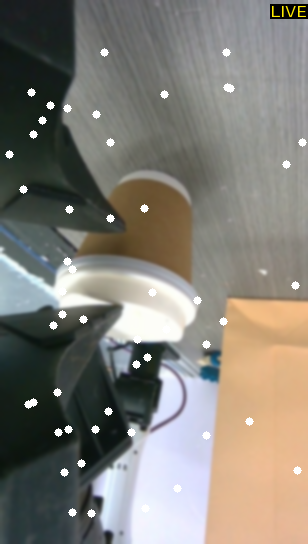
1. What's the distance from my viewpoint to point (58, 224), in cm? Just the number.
12.2
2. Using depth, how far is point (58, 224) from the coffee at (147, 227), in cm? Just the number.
5.4
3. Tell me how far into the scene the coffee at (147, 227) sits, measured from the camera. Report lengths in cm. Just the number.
16.0
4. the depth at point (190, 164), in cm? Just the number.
18.7
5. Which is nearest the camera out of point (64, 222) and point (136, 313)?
point (64, 222)
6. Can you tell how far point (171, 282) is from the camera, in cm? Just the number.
14.1
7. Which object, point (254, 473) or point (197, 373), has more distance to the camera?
point (197, 373)
